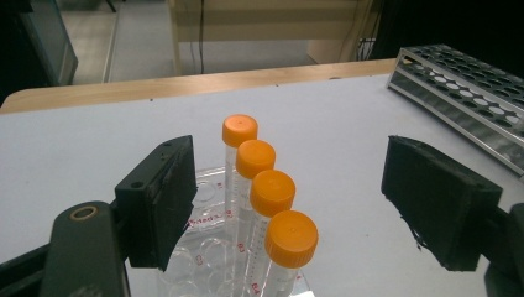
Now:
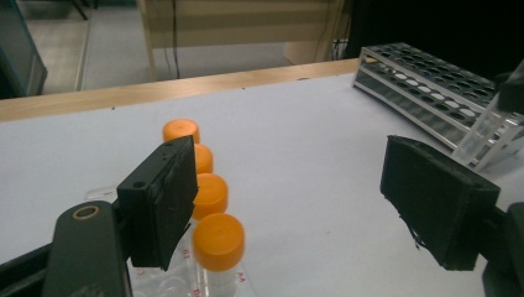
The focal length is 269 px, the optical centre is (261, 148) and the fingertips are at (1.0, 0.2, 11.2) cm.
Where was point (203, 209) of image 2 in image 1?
[271, 206]
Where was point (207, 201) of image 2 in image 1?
[277, 197]
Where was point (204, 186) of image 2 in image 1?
[271, 183]
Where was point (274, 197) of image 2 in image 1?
[312, 195]
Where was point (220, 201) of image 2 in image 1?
[290, 197]
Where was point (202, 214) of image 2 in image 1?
[270, 211]
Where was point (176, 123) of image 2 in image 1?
[235, 118]
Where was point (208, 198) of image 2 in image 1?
[278, 194]
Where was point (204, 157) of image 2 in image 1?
[265, 153]
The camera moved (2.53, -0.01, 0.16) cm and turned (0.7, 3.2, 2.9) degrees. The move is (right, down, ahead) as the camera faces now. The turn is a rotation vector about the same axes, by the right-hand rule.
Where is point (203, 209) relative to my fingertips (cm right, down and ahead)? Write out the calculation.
Same point in image 1: (271, 206)
Lens distortion: small
Without the rotation = (271, 206) rotated by (-0.7, -3.2, -2.9) degrees = (259, 209)
Shift in x = 259 - 203 = 56 px
Pixels from centre = 259 - 261 = -2 px
Depth = (focal length * move right - pixels from centre * move ahead) / shift = (269 * 2.53 - (-2) * 0.16) / 56 = (680.57 - (-0.32)) / 56 = 680.89 / 56 = 12.2 cm
Right of the camera = (x - centre x) * depth / focal length = (203 - 261) * 12.2 / 269 = -2.6 cm
Down from the camera = (y - centre y) * depth / focal length = (209 - 148) * 12.2 / 269 = 2.8 cm
Offset = (right, down, depth) - fingertips = (-2.6, 2.8, 12.2) - (1.0, 0.2, 11.2) = (-3.6, 2.6, 1.0) cm
Between the fingers? no
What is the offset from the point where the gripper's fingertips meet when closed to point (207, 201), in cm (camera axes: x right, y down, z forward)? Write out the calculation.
Same point in image 1: (277, 197)
Lens distortion: small
Without the rotation = (277, 197) rotated by (-0.7, -3.2, -2.9) degrees = (265, 200)
Shift in x = 265 - 207 = 58 px
Pixels from centre = 265 - 261 = 4 px
Depth = (focal length * move right - pixels from centre * move ahead) / shift = (269 * 2.53 - 4 * 0.16) / 58 = (680.57 - 0.64) / 58 = 679.93 / 58 = 11.7 cm
Right of the camera = (x - centre x) * depth / focal length = (207 - 261) * 11.7 / 269 = -2.3 cm
Down from the camera = (y - centre y) * depth / focal length = (201 - 148) * 11.7 / 269 = 2.3 cm
Offset = (right, down, depth) - fingertips = (-2.3, 2.3, 11.7) - (1.0, 0.2, 11.2) = (-3.3, 2.1, 0.5) cm
Between the fingers? no
